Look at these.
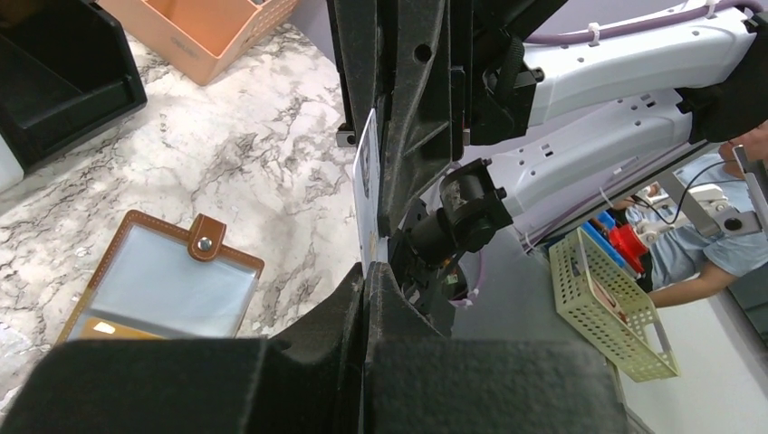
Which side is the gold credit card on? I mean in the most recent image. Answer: Left
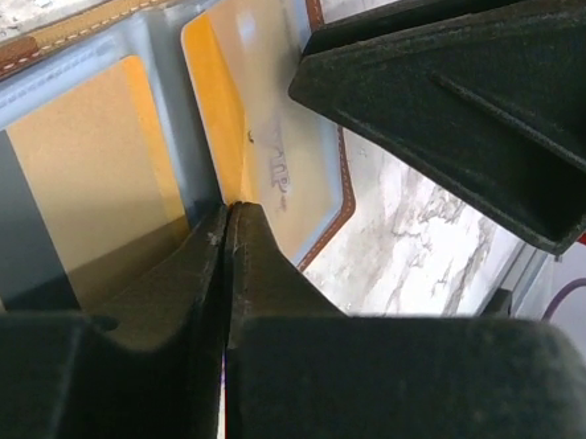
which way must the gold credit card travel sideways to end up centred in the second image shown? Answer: Right
